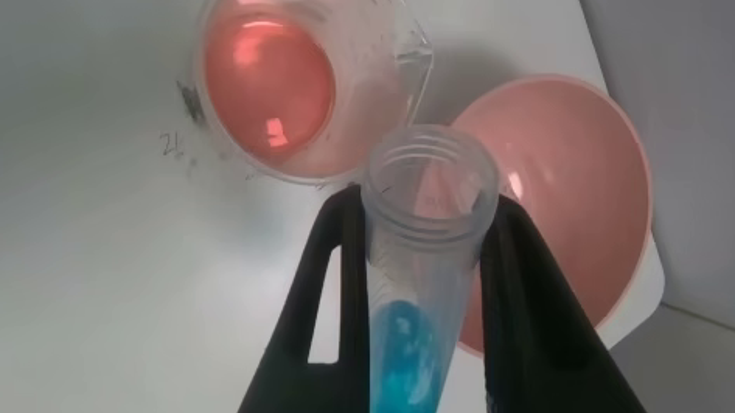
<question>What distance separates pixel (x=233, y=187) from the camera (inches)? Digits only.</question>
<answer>10.6</answer>
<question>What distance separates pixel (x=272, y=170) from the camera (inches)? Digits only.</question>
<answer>10.8</answer>
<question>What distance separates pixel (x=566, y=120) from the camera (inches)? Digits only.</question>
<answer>10.9</answer>
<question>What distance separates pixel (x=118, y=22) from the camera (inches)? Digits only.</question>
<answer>9.5</answer>
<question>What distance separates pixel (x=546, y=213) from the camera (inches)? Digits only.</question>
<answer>12.2</answer>
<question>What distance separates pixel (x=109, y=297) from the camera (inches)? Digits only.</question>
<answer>10.1</answer>
